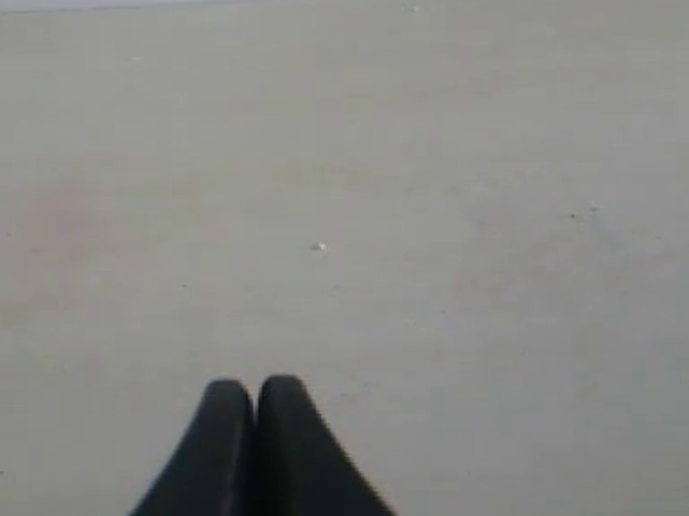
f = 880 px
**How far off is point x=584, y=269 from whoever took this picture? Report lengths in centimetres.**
45.8 centimetres.

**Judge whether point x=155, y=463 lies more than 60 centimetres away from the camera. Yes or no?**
No.

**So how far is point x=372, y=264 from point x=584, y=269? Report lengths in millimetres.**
104 millimetres.

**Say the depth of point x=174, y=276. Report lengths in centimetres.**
44.0 centimetres.

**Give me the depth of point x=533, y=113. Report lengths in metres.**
0.580 metres.

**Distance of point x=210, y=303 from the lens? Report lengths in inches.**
16.8 inches.

